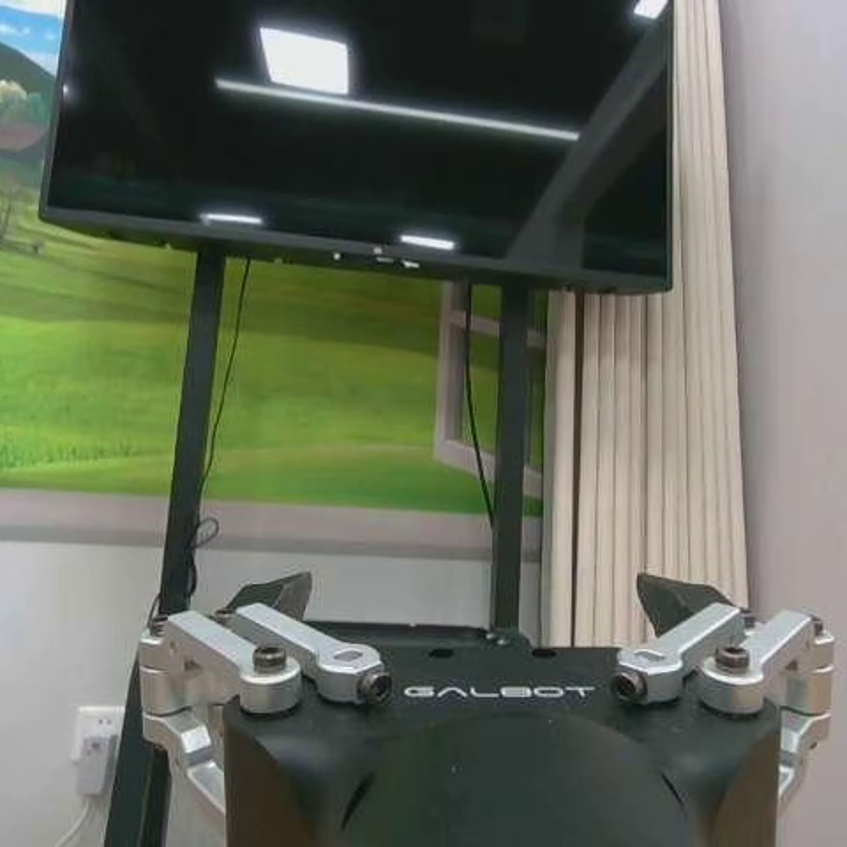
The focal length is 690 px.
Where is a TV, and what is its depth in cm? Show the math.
Position in the image: (459, 140)
Endpoints: (50, 141), (670, 146)
Span in pixels = sqrt((670 - 50)^2 + (146 - 141)^2) = 620 px
Real span: about 94.7 cm
Distance from the camera = focal length * real span / span in pixels = 690 * 94.7 / 620 = 105.4 cm
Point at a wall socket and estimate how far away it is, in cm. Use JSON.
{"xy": [94, 719], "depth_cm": 108.2}
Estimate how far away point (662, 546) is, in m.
1.173
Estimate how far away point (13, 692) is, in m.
1.073
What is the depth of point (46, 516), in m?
1.114
